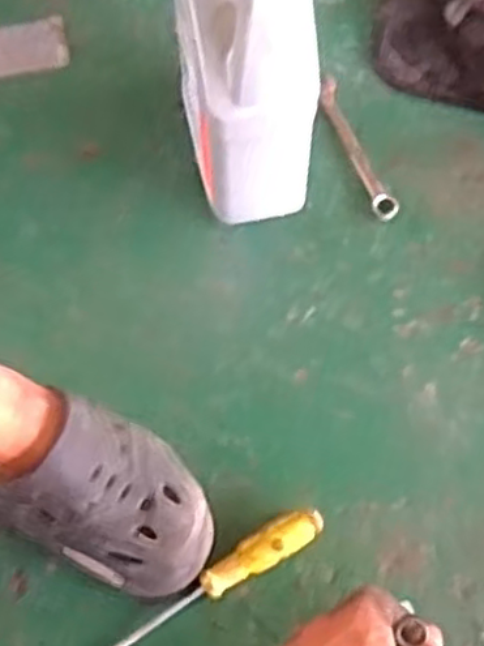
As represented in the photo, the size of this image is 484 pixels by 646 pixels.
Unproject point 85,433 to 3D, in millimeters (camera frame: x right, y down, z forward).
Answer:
(-129, 92, 709)

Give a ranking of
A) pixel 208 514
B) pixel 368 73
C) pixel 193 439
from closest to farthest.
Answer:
pixel 208 514 → pixel 193 439 → pixel 368 73

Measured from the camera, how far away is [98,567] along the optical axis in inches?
28.80

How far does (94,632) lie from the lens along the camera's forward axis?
709 millimetres

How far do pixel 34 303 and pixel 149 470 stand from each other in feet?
0.768

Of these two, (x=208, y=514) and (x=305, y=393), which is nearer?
(x=208, y=514)

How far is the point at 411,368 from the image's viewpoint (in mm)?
827

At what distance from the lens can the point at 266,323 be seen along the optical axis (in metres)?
0.855

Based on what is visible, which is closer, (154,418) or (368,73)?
(154,418)

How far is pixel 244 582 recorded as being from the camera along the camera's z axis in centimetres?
72.5

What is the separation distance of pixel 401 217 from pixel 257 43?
0.275 metres

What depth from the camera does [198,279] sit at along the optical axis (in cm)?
88.2

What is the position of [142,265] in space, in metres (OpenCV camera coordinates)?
(-0.100, -0.056, 0.891)

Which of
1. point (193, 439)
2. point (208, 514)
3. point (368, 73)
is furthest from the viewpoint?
point (368, 73)

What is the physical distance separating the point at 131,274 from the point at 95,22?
319 mm

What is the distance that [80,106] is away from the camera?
97.3 cm

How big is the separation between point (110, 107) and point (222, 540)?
0.491 meters

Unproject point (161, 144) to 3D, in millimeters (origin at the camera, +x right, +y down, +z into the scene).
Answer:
(-86, -186, 951)

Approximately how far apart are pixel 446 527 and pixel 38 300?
44.6cm

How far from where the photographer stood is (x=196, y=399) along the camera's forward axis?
81.2 centimetres

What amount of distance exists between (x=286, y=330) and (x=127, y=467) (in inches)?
8.63

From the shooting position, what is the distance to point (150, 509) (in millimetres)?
704

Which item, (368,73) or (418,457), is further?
(368,73)
